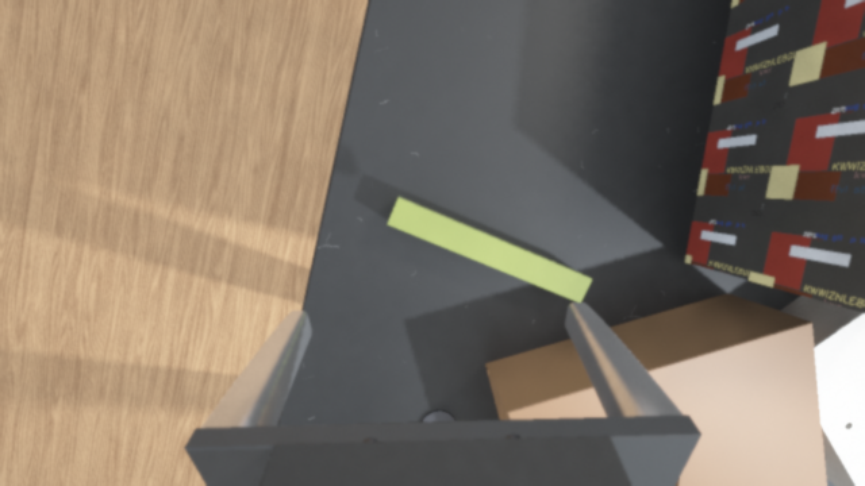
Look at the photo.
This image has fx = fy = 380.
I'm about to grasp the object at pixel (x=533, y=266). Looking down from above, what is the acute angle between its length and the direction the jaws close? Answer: 25 degrees
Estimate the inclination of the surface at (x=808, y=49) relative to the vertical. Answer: 0 degrees
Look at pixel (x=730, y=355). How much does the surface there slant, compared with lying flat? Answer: 1 degree
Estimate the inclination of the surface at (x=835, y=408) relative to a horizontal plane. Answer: 0 degrees
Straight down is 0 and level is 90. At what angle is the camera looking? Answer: 10 degrees
